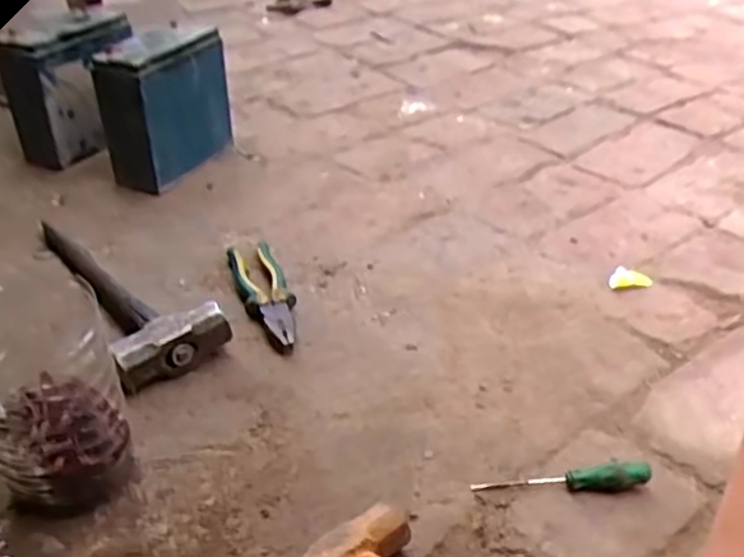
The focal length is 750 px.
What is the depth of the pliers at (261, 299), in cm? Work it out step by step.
Opposite edges: (232, 246), (288, 354)
Physical size across the line of sight ≈ 13.1 cm
Size in the image = sqrt((288 - 232)^2 + (354 - 246)^2) = 122 px
Distance from the camera = focal length * physical size / size in the image = 750 * 13.1 / 122 = 80.5 cm
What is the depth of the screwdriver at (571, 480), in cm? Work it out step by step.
Opposite edges: (471, 485), (644, 485)
Physical size across the line of sight ≈ 14.4 cm
Size in the image = 644 - 471 = 173 px
Distance from the camera = focal length * physical size / size in the image = 750 * 14.4 / 173 = 62.4 cm
